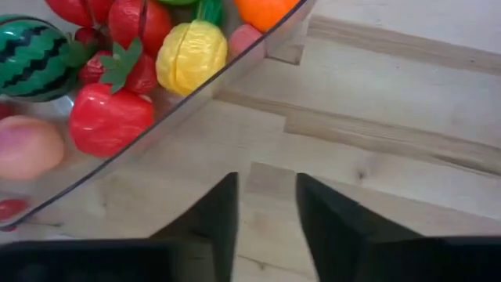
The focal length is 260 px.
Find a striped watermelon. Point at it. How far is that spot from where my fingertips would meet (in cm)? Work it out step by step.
Where the fingertips would meet: at (274, 183), depth ≈ 10.9 cm
Striped watermelon: at (37, 77), depth ≈ 18.3 cm
Ahead = object depth − fingertip depth = 18.3 − 10.9 = 7.4 cm
Right of the fingertips ≈ -16.5 cm
Down from the fingertips ≈ -6.4 cm
Distance = √(ahead² + right² + down²) = √(7.4² + (-16.5)² + (-6.4)²) = 19.2 cm
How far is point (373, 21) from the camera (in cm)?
20.8
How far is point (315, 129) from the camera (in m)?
0.219
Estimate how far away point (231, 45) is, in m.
0.193
